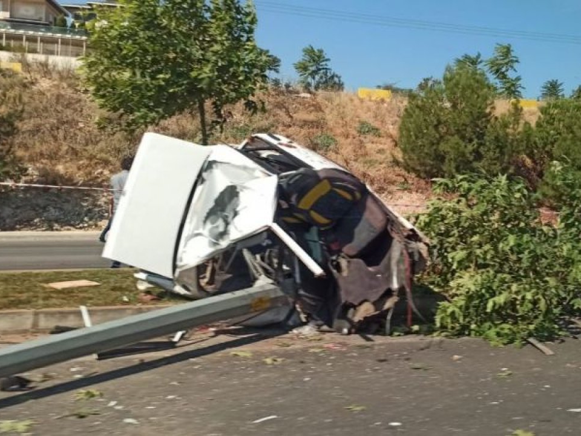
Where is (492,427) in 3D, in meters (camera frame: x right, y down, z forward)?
(1.32, 1.36, 4.53)

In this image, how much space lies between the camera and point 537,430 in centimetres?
448

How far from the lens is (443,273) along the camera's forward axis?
25.2 ft

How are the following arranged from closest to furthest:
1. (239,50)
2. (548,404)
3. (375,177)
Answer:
(548,404) → (239,50) → (375,177)

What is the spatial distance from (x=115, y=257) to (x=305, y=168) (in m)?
2.11

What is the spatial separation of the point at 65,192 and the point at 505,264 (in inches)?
817

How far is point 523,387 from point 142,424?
2930mm

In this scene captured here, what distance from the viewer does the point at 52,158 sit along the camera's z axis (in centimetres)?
2755

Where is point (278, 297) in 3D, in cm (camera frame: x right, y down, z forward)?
(-11, 75, 664)

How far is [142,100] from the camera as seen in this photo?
1349 centimetres

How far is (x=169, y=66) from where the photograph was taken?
13552mm

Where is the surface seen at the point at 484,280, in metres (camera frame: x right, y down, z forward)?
(1.98, 0.64, 7.12)

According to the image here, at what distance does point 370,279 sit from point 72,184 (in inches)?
851

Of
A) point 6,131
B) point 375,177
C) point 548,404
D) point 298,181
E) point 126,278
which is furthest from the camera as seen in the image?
point 375,177

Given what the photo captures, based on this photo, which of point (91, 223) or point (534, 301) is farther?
point (91, 223)

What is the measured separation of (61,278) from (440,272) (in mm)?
4678

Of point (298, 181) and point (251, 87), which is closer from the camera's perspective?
point (298, 181)

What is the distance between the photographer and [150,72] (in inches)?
527

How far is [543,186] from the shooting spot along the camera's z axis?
16255 millimetres

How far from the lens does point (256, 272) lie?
6.89 m

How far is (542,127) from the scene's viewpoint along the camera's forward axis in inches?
1172

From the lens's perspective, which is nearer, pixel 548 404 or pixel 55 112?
pixel 548 404

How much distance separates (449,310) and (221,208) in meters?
2.51
